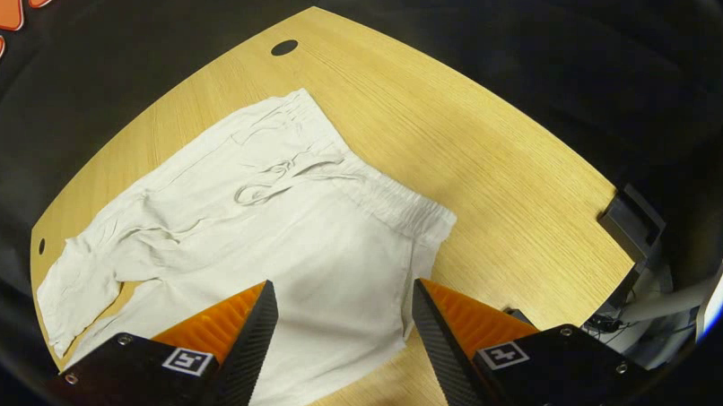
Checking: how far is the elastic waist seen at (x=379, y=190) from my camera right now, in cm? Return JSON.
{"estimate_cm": 25.1}
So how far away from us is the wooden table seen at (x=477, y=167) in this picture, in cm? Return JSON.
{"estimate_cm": 26.8}
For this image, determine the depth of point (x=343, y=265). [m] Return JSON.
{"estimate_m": 0.225}
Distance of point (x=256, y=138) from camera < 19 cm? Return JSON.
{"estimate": false}
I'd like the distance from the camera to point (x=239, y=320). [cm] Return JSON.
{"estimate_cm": 10.8}
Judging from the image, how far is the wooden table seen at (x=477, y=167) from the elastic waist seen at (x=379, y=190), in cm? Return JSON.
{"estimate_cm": 10.5}
